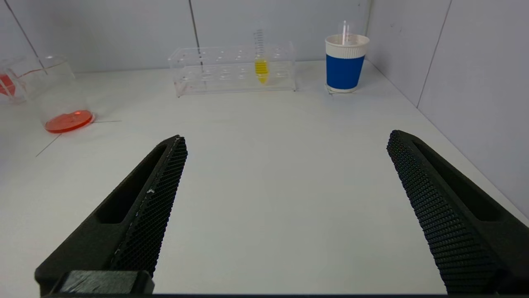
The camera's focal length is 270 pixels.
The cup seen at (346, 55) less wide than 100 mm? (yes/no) yes
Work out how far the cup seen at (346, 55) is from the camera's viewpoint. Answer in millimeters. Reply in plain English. Approximately 460 mm.
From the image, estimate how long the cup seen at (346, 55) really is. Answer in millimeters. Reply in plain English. Best guess, 106 mm.
